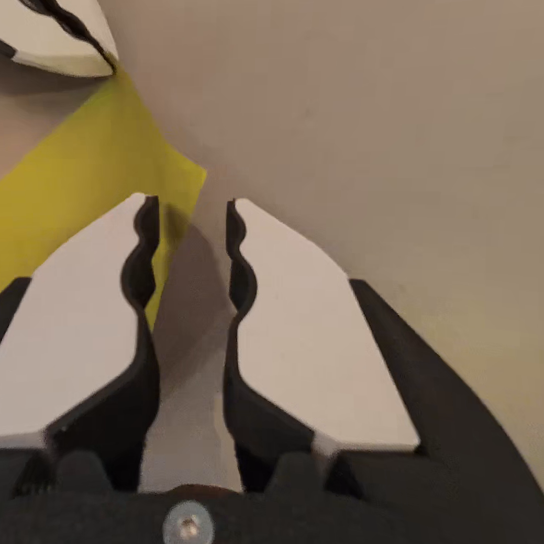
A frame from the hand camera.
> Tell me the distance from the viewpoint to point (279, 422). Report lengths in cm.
about 7.0 cm
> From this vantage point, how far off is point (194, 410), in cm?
about 20.8 cm
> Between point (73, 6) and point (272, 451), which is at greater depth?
point (73, 6)
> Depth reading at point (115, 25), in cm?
about 23.1 cm
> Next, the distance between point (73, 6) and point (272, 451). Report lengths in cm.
about 22.6 cm
